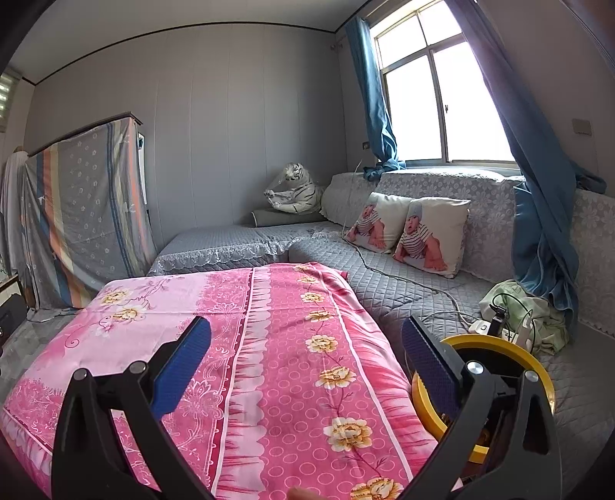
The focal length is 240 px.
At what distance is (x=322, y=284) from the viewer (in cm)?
59.7

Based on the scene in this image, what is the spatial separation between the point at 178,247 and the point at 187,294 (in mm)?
1251

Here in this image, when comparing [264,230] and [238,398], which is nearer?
[238,398]

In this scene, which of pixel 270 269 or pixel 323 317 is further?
pixel 270 269

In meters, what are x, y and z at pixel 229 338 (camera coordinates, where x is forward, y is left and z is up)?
(0.390, 0.141, -0.159)

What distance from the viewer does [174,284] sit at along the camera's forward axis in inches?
23.52

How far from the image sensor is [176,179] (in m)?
2.098

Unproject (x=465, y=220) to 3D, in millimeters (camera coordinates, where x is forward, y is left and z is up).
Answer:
(906, -729, 138)

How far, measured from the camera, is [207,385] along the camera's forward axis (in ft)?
0.891

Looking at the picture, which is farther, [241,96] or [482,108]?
[241,96]

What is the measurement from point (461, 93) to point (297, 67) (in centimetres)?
189.1

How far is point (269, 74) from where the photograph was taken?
2.121 m

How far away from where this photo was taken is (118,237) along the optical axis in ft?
5.078

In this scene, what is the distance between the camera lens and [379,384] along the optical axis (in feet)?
0.873

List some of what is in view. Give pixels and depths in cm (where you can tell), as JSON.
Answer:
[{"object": "yellow-rimmed bin", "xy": [499, 342], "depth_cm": 31.9}, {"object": "green cloth", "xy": [538, 312]}, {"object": "plush tiger", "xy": [293, 192], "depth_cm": 231.5}, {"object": "grey quilted sofa", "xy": [423, 277], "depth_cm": 92.6}]

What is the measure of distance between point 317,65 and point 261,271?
2.831m

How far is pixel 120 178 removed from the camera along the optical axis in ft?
4.754

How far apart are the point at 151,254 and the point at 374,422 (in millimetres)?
2180
